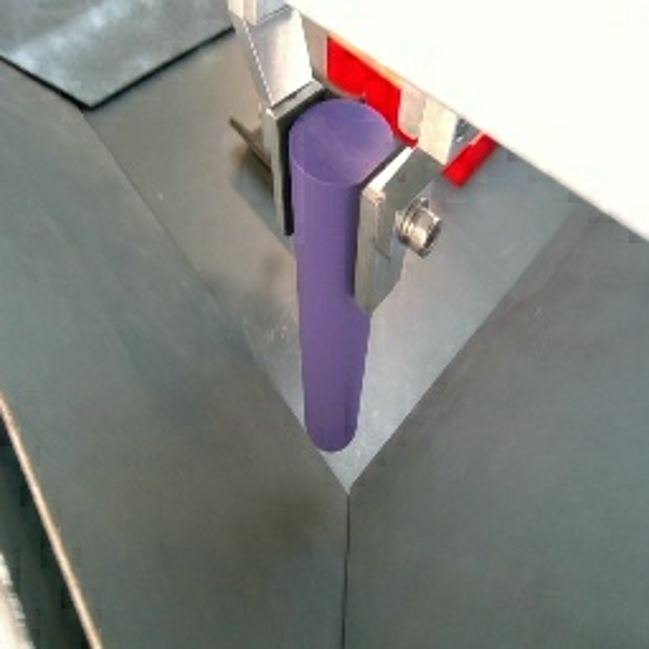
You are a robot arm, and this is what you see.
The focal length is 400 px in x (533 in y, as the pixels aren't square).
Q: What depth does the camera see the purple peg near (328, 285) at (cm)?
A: approximately 14.0 cm
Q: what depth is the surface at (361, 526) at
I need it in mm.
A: approximately 291 mm
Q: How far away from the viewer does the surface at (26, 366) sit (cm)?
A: approximately 22.2 cm
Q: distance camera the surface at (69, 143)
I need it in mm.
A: approximately 437 mm
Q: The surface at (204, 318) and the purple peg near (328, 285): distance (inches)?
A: approximately 9.9 in
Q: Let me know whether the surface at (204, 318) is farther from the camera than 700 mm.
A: nope
